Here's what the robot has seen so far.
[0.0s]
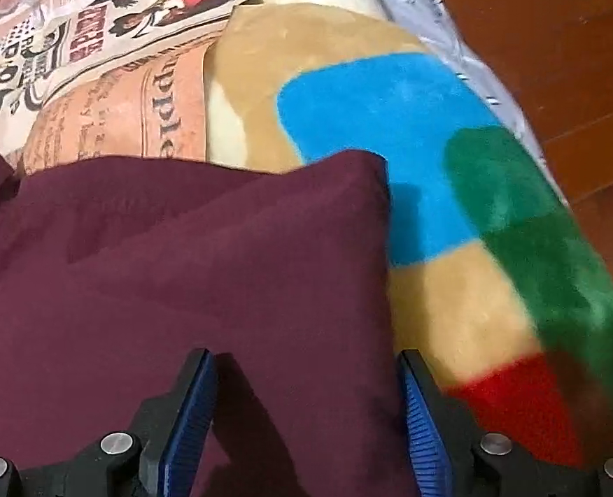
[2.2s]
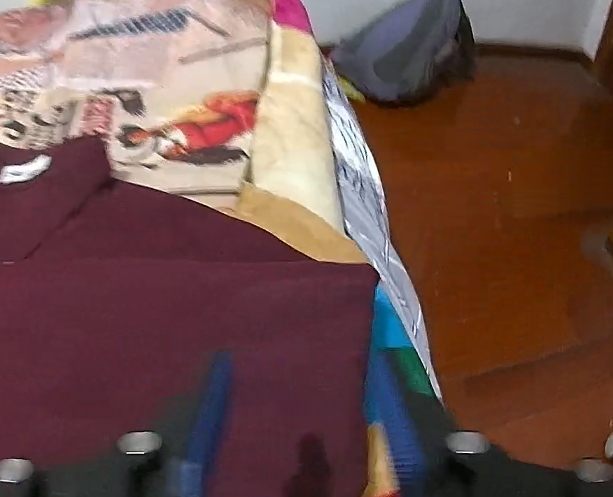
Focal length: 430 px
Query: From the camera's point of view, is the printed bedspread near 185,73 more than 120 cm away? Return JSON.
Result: {"value": false}
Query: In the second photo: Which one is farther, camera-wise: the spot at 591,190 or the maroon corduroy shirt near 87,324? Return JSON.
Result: {"value": "spot at 591,190"}
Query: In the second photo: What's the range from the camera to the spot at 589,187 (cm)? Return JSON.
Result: {"value_cm": 109.5}
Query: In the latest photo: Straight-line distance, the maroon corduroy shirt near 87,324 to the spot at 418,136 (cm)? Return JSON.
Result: {"value_cm": 114.6}
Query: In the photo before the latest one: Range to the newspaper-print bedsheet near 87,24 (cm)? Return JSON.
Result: {"value_cm": 41.0}
